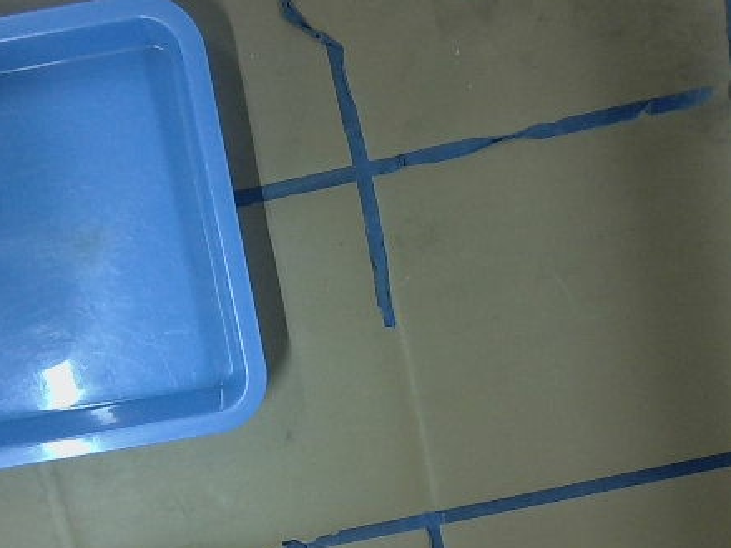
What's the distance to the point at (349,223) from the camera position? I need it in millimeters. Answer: approx. 489 millimeters
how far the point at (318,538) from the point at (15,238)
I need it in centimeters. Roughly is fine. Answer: approx. 28 centimeters
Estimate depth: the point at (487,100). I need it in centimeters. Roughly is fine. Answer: approx. 48 centimeters
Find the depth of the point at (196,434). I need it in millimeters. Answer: approx. 472 millimeters
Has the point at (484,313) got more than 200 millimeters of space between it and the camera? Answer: yes
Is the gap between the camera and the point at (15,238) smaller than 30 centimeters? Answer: no
